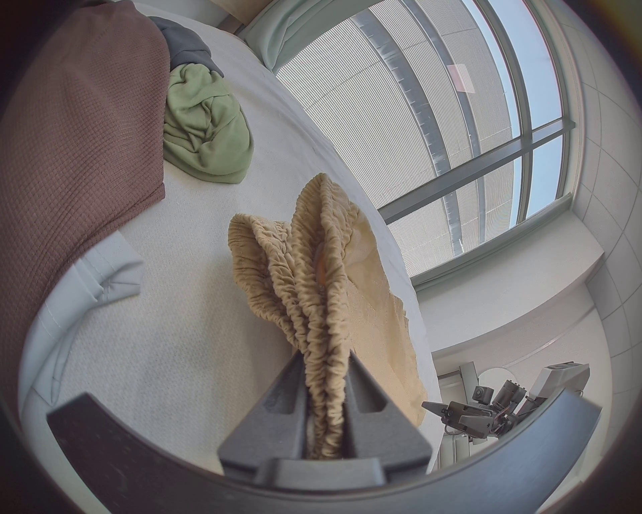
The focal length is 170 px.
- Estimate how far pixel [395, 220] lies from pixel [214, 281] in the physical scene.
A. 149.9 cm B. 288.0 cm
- A
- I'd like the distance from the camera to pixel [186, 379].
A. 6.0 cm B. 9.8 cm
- A
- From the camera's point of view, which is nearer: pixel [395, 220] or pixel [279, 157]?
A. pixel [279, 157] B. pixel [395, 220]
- A
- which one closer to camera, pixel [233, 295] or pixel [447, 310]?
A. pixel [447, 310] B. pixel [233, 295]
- B
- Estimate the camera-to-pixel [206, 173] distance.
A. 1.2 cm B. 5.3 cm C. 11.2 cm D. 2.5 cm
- C
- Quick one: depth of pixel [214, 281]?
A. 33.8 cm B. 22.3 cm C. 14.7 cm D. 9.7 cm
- D
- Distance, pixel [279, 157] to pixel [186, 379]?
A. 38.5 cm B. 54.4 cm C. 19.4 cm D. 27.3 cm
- D
